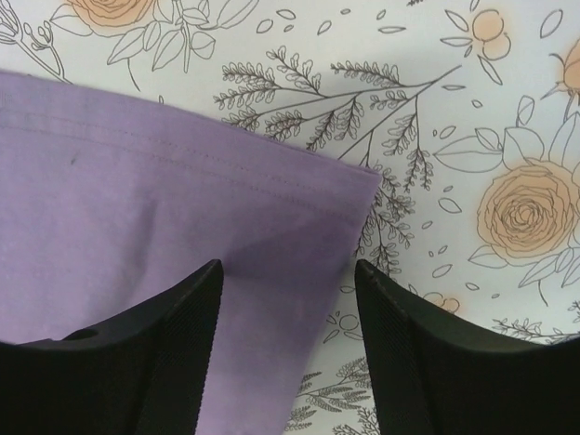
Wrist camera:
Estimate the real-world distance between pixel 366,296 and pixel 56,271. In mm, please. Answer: The 3D distance between pixel 366,296 and pixel 56,271 comes to 136 mm.
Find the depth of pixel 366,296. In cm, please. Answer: The z-distance from the camera to pixel 366,296 is 12.8 cm.
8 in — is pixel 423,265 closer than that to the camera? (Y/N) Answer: Y
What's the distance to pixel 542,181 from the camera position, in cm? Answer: The camera sees pixel 542,181 at a depth of 14.0 cm.
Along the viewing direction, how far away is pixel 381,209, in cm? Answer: The distance from the camera to pixel 381,209 is 14.6 cm.
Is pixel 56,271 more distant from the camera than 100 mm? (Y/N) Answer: Y
